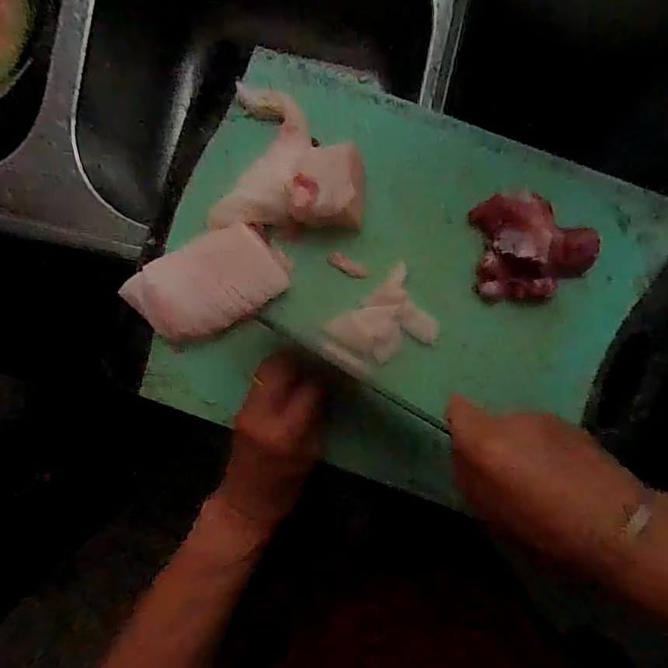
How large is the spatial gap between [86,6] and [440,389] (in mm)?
459

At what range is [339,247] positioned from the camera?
36.6 centimetres

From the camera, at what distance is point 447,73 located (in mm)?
394

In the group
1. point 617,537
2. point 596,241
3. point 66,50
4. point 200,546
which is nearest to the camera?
point 617,537

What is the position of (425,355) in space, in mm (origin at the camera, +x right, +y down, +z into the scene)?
(76, 18, 369)

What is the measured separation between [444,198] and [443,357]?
0.130m

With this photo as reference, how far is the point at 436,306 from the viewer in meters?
0.370

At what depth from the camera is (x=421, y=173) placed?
14.19 inches

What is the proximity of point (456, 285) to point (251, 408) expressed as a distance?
19.3cm

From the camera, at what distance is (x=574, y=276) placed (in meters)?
0.356

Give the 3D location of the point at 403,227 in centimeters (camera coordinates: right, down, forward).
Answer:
(5.7, -8.7, 36.3)

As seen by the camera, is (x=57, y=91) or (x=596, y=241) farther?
(x=57, y=91)

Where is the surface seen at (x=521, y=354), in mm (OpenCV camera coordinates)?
(157, 17, 373)

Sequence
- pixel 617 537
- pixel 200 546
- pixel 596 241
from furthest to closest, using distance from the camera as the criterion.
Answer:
1. pixel 596 241
2. pixel 200 546
3. pixel 617 537

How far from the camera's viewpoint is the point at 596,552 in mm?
220

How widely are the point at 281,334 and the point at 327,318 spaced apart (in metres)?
0.039

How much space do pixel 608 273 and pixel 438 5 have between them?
0.277 metres

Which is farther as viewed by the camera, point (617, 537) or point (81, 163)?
point (81, 163)

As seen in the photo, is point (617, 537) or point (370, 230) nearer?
point (617, 537)

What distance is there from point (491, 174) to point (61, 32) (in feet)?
1.299

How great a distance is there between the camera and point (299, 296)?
365 millimetres

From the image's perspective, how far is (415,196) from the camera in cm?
36.3

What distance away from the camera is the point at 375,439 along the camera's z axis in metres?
0.370
